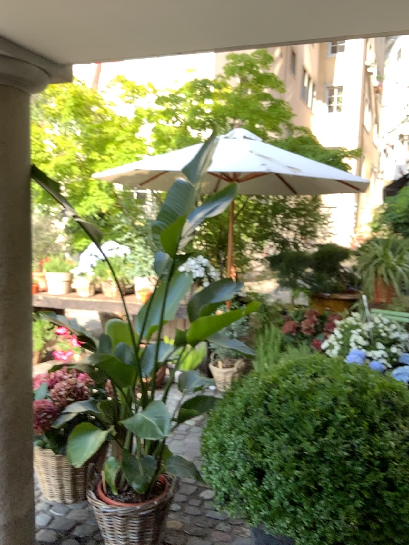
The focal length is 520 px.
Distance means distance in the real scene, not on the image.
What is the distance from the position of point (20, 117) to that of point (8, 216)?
402 millimetres

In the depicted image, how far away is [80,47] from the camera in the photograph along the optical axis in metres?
1.88

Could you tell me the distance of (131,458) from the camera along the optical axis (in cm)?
226

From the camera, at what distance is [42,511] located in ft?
8.92

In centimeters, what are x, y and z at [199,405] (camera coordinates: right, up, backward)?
(-2, -58, -227)

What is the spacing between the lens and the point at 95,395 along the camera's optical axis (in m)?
2.44

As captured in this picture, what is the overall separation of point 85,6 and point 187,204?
104 cm

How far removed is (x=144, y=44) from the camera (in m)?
1.81

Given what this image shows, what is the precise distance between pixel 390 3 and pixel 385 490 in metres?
1.47

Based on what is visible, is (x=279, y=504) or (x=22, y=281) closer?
(x=279, y=504)

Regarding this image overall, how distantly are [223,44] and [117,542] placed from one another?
211 cm

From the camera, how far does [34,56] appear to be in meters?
1.99

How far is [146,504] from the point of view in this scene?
226 centimetres

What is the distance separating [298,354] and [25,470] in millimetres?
1229

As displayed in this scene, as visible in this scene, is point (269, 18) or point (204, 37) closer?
point (269, 18)

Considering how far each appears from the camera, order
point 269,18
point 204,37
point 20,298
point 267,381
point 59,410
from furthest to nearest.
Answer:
point 59,410 → point 20,298 → point 267,381 → point 204,37 → point 269,18

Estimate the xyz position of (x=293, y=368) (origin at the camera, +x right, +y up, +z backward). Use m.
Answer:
(0.35, -0.38, -2.04)

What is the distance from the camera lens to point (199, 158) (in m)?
2.28

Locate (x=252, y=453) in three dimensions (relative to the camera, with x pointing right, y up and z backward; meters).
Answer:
(0.16, -0.61, -1.77)

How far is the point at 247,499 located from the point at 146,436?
0.59 meters

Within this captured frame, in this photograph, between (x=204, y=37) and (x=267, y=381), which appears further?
(x=267, y=381)

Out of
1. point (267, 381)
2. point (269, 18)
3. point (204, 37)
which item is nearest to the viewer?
point (269, 18)

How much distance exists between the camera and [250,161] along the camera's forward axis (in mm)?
3614
